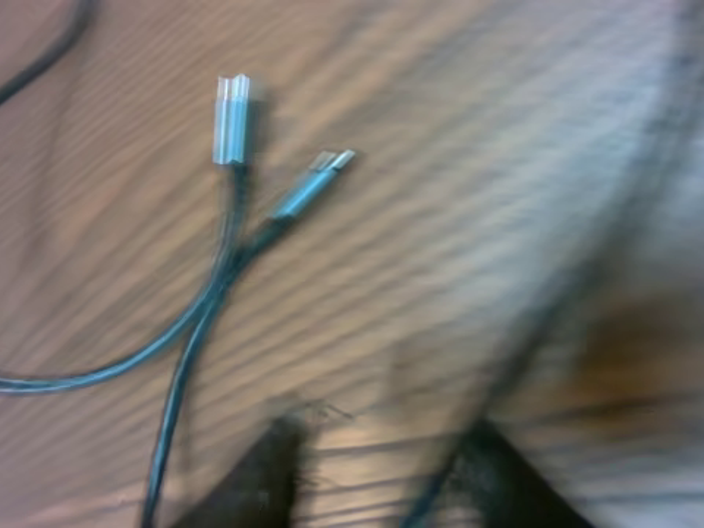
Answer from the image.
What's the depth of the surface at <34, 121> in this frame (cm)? approx. 23 cm
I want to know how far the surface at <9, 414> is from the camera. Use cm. approx. 24 cm
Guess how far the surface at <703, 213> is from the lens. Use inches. approx. 4 in
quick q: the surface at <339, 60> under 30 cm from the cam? yes
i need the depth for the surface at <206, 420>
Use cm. approx. 18 cm
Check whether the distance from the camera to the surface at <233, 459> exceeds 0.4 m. no
